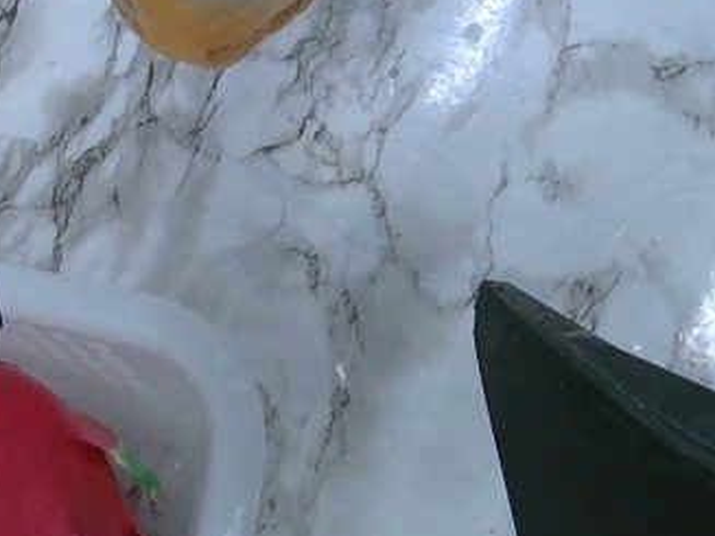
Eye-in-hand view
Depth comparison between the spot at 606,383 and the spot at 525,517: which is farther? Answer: I think the spot at 525,517.
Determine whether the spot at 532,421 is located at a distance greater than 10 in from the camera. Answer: no
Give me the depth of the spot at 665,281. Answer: 12 in, roughly.
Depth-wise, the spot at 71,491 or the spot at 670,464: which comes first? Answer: The spot at 670,464, by the look of it.
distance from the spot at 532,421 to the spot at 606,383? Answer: Best guess: 1 in.
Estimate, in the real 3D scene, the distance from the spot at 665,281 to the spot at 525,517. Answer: Approximately 8 in.
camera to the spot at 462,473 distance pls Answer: Looks like 12 in.
